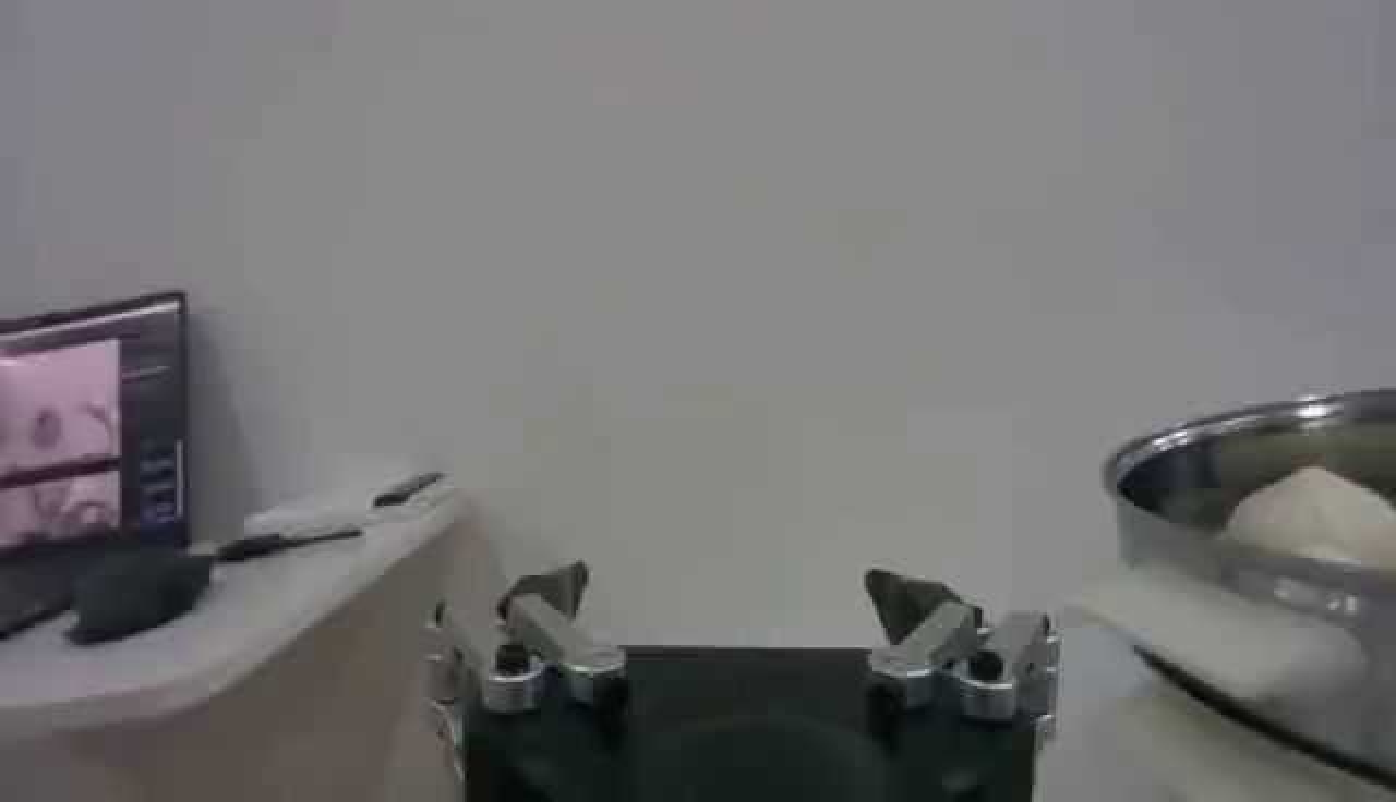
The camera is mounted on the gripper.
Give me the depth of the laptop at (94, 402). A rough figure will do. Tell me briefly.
The laptop at (94, 402) appears at a camera distance of 0.66 m.
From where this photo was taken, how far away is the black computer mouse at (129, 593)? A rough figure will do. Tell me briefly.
The distance between the lens and the black computer mouse at (129, 593) is 0.45 m.
